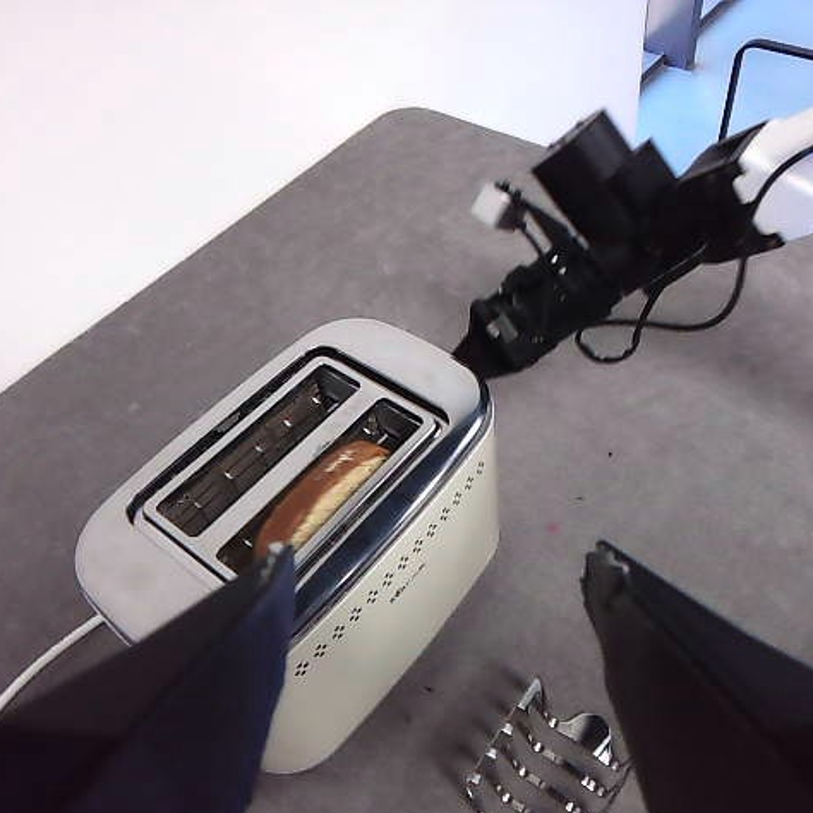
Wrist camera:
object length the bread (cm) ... 9.1
